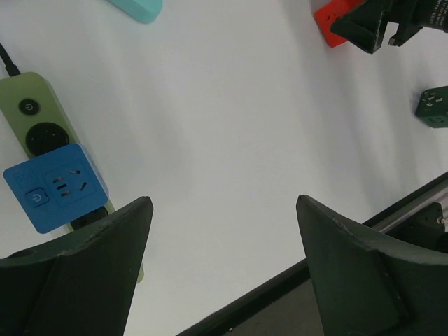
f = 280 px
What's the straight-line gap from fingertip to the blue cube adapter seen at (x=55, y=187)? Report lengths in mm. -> 156
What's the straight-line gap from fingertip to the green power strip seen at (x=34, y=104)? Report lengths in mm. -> 225
